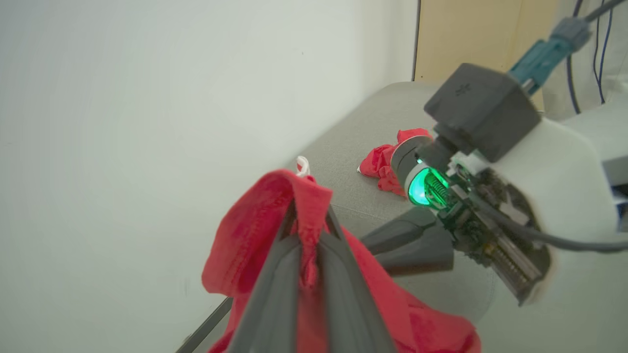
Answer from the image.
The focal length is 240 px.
- distance from camera to point 117,75, in cm?
= 35.7
- Not the pixel distance, the real one: how far is point 117,75 from point 460,38, in cm?
= 168.9
- Give me the direct distance from point 58,84 to point 111,259. [cm]
= 29.4
